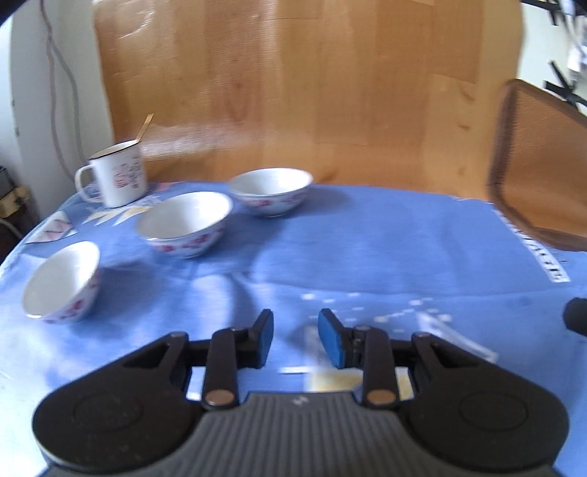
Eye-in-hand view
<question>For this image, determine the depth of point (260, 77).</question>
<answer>Roughly 36.0 centimeters.</answer>
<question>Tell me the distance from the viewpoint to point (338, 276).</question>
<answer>Roughly 22.0 centimeters.</answer>
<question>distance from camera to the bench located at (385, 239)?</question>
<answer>Roughly 26.6 centimeters.</answer>
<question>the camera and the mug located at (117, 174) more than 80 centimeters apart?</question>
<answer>No.</answer>
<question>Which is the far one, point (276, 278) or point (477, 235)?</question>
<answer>Point (477, 235).</answer>
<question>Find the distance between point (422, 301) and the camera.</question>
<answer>Roughly 19.5 centimeters.</answer>
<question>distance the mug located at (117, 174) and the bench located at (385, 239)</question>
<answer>Roughly 36.5 centimeters.</answer>
